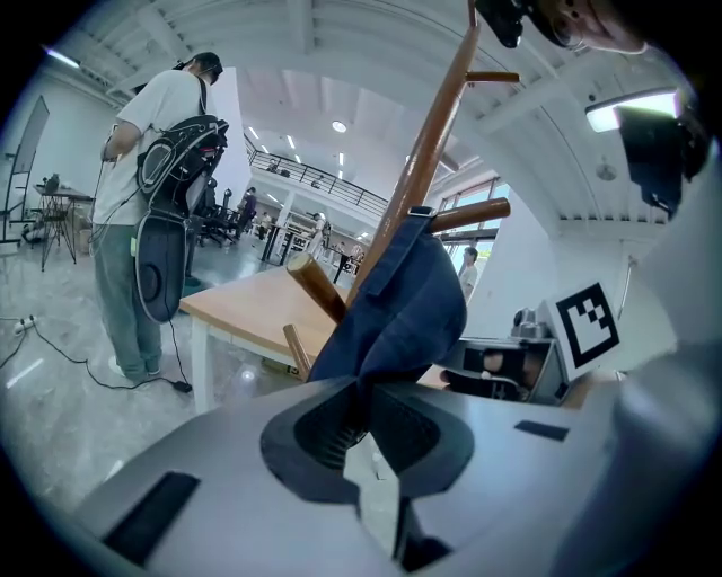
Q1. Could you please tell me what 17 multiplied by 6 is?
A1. 17 multiplied by 6 is 102.

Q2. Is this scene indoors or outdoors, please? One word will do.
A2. Indoors

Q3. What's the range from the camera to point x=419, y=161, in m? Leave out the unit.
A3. 0.14

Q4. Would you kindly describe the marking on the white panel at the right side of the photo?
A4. It has a black and white pattern of squares, like a fiducial marker.

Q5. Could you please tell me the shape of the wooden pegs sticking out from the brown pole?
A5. The pegs are cylindrical, like short rounded rods.

